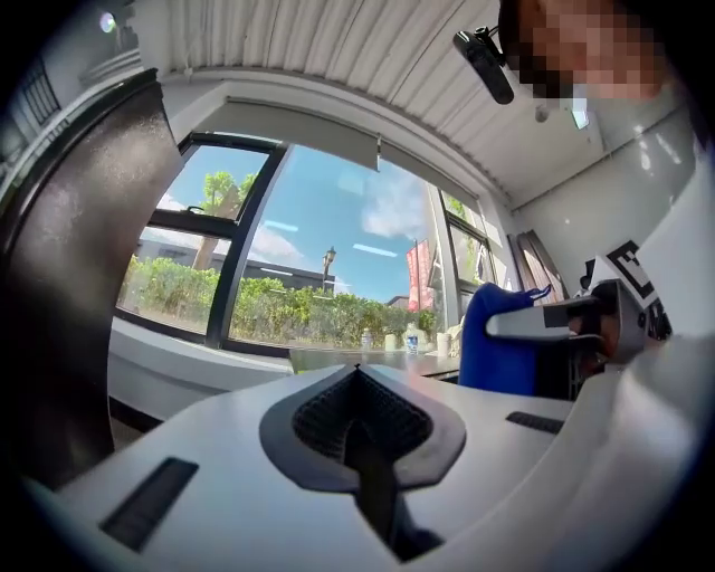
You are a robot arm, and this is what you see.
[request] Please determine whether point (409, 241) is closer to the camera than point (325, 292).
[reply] no
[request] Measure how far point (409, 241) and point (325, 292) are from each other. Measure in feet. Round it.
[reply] 3 ft
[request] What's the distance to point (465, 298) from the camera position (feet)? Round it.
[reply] 5 ft
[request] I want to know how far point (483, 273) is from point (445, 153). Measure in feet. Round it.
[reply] 5 ft
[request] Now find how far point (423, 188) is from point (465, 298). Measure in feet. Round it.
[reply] 5 ft
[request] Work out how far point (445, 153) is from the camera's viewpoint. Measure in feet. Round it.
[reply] 6 ft
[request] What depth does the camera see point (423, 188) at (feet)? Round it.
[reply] 6 ft
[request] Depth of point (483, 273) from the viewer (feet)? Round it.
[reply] 6 ft
